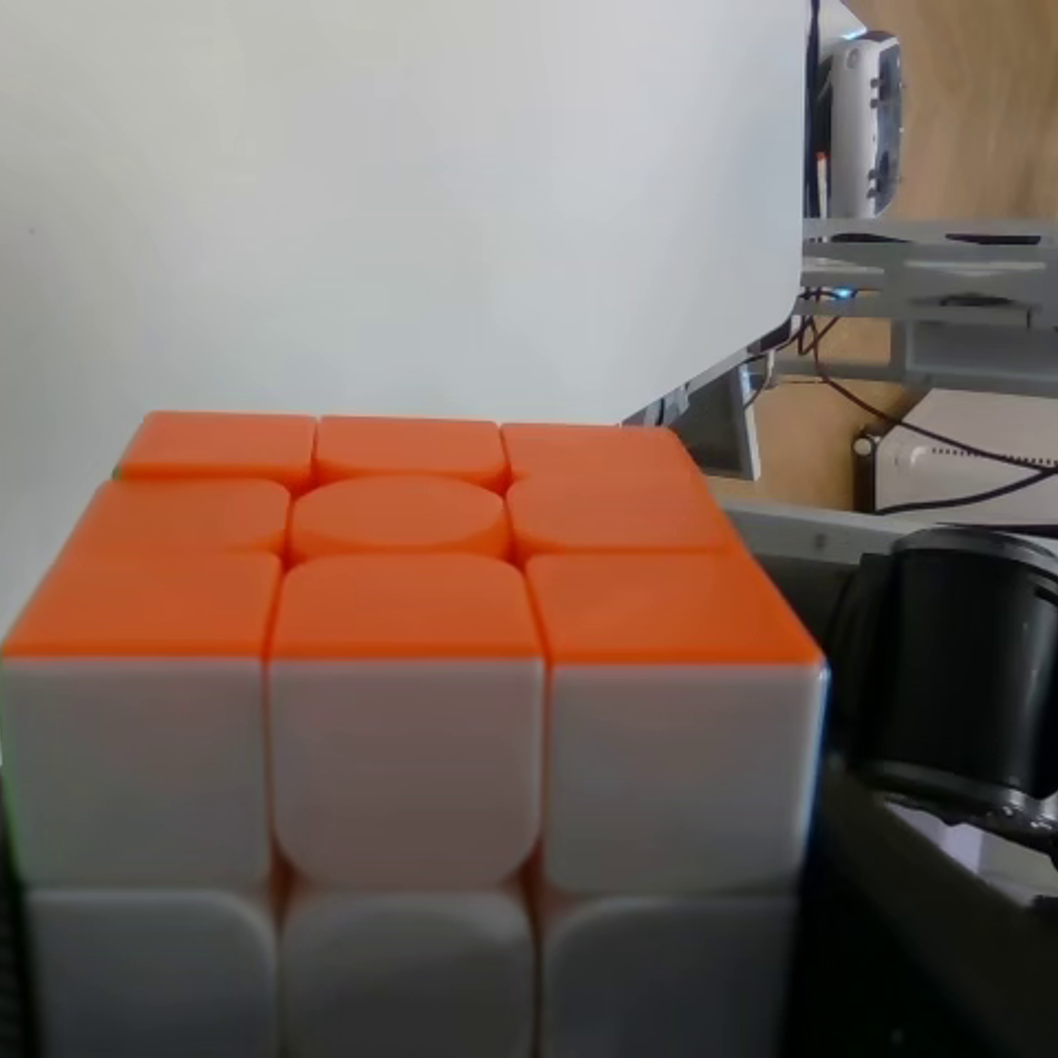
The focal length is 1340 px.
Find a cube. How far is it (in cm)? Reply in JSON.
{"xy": [406, 655], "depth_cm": 8.4}
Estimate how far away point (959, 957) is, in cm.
7.2
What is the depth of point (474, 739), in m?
0.085
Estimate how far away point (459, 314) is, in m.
0.531
